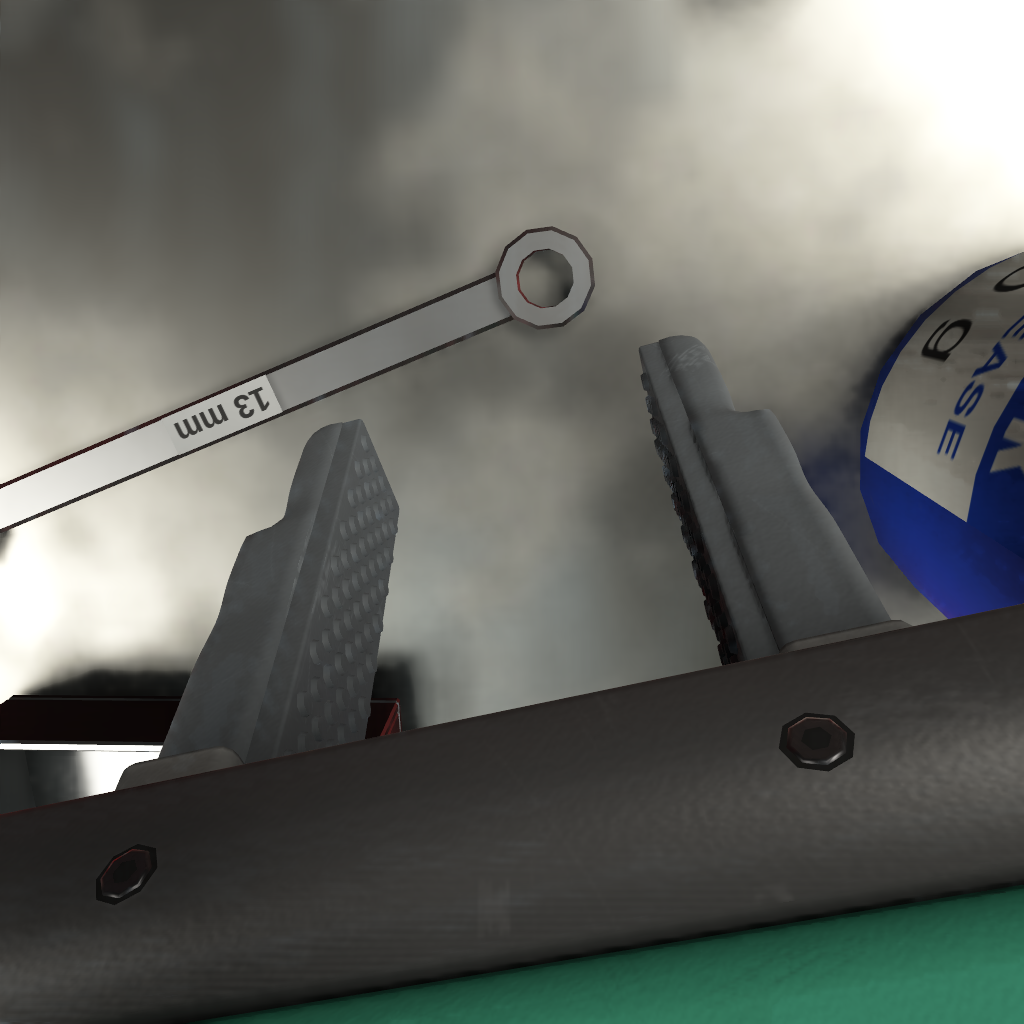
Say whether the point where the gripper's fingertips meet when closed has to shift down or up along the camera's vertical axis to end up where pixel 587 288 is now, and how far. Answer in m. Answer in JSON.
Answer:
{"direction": "up", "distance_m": 0.041}

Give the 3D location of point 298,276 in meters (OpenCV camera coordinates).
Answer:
(-0.055, -0.061, 0.227)

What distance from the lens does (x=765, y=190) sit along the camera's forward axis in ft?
0.697

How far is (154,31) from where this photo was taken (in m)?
0.215

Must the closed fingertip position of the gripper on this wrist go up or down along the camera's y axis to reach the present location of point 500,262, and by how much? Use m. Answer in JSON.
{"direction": "up", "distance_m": 0.047}

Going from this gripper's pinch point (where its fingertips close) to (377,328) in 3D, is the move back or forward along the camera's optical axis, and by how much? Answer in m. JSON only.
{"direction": "forward", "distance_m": 0.072}

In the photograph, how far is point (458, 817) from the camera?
0.061 meters

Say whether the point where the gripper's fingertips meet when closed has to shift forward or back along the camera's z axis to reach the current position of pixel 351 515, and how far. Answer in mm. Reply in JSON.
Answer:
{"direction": "back", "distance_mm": 21}

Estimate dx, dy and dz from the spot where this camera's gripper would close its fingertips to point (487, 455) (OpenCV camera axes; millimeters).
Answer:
(-7, -1, 83)

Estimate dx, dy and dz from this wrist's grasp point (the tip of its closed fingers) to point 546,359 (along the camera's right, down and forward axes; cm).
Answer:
(0.9, -2.6, 7.5)

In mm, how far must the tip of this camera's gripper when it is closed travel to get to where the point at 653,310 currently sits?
87

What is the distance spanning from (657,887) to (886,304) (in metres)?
0.199

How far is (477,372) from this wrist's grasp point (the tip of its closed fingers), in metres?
0.081

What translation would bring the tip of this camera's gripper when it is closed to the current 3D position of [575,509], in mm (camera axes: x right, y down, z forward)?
(17, 13, 85)

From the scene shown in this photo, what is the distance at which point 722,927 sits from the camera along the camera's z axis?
51mm

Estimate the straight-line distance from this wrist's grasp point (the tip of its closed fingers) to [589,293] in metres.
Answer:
0.076

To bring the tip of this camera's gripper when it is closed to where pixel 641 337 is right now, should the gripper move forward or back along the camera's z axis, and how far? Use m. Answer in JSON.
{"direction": "forward", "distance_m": 0.072}

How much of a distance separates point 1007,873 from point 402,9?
8.64 inches

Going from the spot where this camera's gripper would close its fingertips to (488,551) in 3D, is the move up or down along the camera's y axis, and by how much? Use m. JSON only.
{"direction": "down", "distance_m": 0.025}

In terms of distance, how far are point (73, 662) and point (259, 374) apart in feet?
0.357
